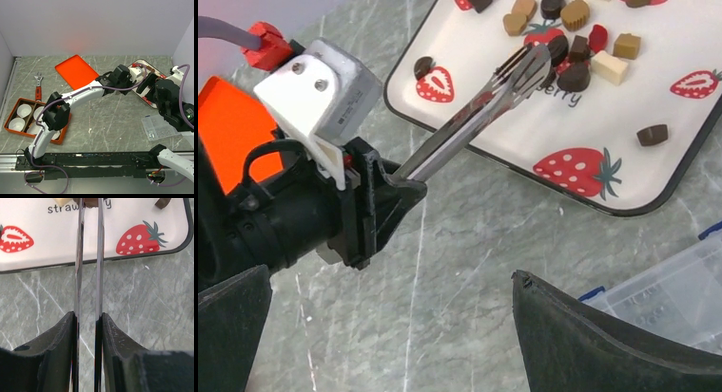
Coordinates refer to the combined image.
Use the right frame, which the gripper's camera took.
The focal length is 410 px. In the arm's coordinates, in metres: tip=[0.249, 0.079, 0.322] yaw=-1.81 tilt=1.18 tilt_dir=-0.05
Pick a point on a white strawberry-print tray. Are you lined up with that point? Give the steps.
White strawberry-print tray: pixel (716, 57)
Spot straight below the gripper: (528, 315)
Error right in the image ≈ 0.202 m
Error up in the image ≈ 0.245 m
Image right, in the arm's axes = (cos(yaw), sin(yaw)) = (cos(-1.81), sin(-1.81)) = (-0.237, -0.972)
Image up, in the arm's axes = (-sin(yaw), cos(yaw)) = (0.972, -0.237)
Move = error right × image right + error up × image up = 0.202 × (-0.237, -0.972) + 0.245 × (0.972, -0.237) = (0.190, -0.254) m
Target = tip + move = (0.249, 0.079) + (0.190, -0.254) = (0.439, -0.175) m
Distance to move = √(0.190² + (-0.254)²) = 0.317 m
Lined up (within 0.02 m)? 0.317 ≥ 0.02, so no
